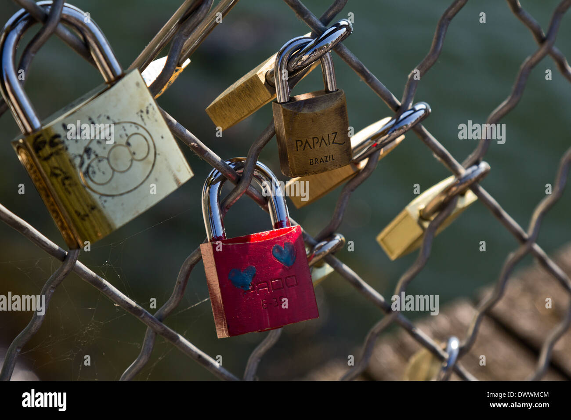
From this vantage point, how far off is the padlock at <255, 264> in cm? Answer in a sentence.
Answer:
The camera is separated from the padlock at <255, 264> by 23.5 centimetres.
Say which is more distant from the camera: the metal shackle at <217, 188> or point <89, 137>. Answer in a sentence.
Answer:
Seen from the camera, of the metal shackle at <217, 188> and point <89, 137> the further one is the metal shackle at <217, 188>.
I'd like to know which is nearer the camera: the padlock body at <102, 161> or the brass padlock at <265, 81>. Answer in a sentence.
Answer:
Between the padlock body at <102, 161> and the brass padlock at <265, 81>, the lens is nearest to the padlock body.
How far away from the viewer does point <144, 103> sit in cm? Answer in a sentence.
Answer:
The z-distance from the camera to point <144, 103> is 20.7 centimetres.
I want to know how far point <283, 309> is from the camera. Answer in cm. Answer in a sentence.
Answer:
From the lens, point <283, 309> is about 23.6 centimetres away.
So how far away from us is point <97, 204> in this picture in cm? Answer in a sentence.
Answer:
The camera sees point <97, 204> at a depth of 20.6 centimetres.
